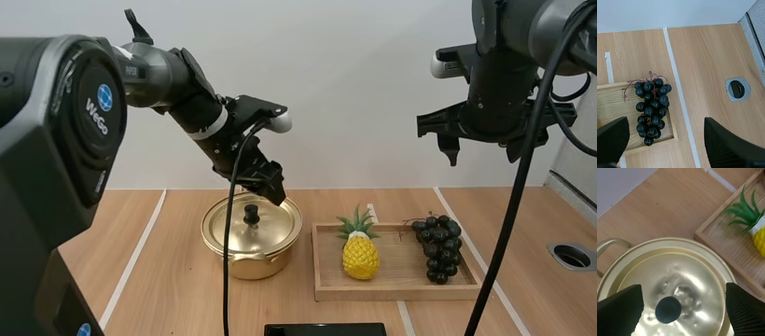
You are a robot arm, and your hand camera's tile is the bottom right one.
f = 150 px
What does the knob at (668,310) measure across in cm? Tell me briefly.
I'd say 2.8 cm.
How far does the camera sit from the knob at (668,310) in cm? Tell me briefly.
Close to 14.7 cm.
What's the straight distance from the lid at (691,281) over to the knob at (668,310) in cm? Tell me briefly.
4.7 cm
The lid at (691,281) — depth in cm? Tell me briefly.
The camera is 18.2 cm from the lid at (691,281).
